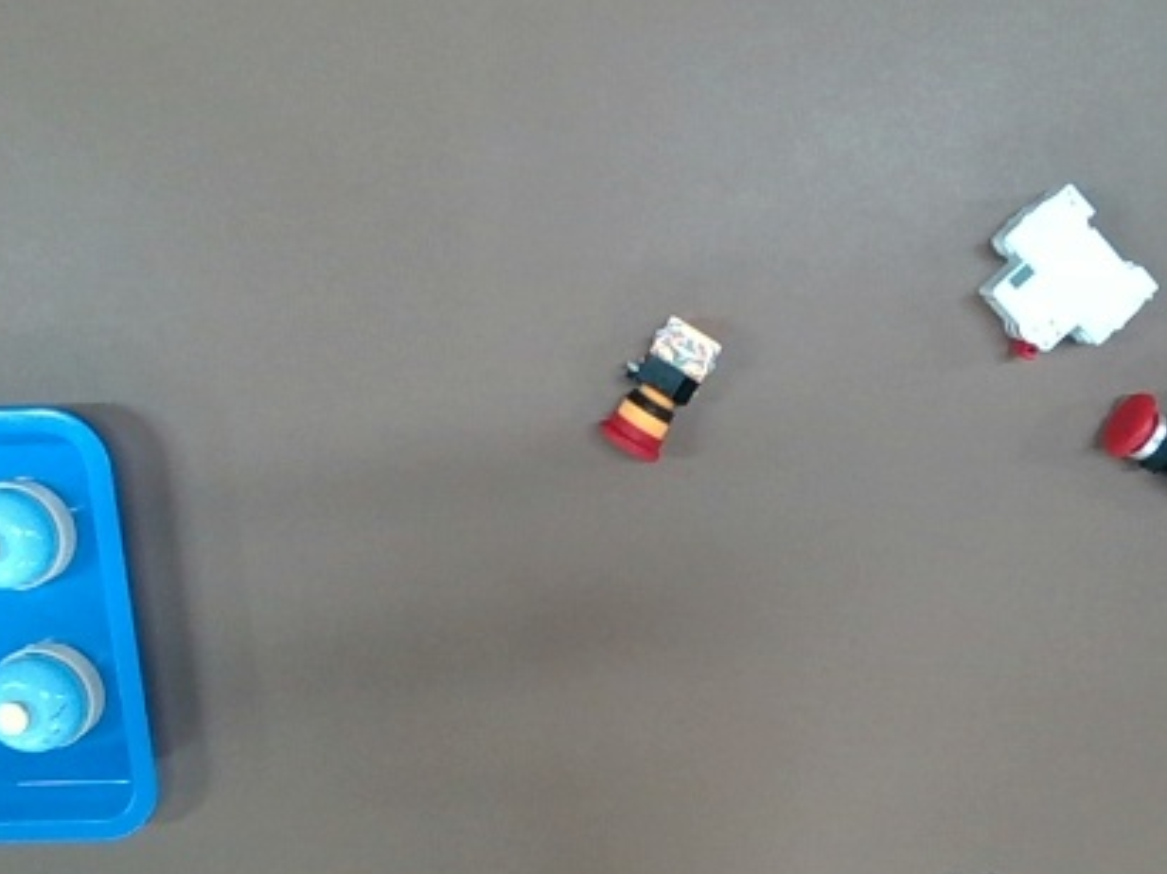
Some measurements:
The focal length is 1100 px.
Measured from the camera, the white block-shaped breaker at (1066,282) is 0.573 meters away.
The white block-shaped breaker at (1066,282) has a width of 0.067 meters.
